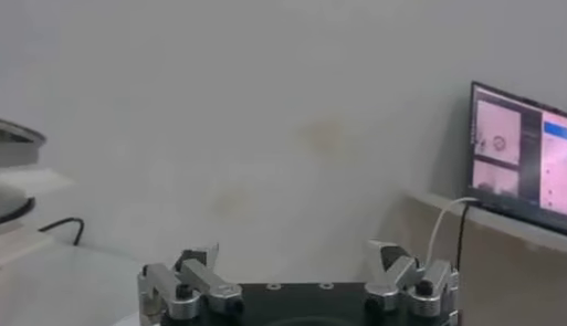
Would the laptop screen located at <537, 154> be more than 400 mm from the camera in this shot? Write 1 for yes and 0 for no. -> 1
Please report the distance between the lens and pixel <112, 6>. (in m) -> approximately 0.653 m
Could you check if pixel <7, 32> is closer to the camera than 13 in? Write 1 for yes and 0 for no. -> 0
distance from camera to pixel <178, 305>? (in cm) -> approximately 13.9 cm
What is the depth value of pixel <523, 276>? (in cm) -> approximately 73.0 cm
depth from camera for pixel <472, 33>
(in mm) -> approximately 778 mm
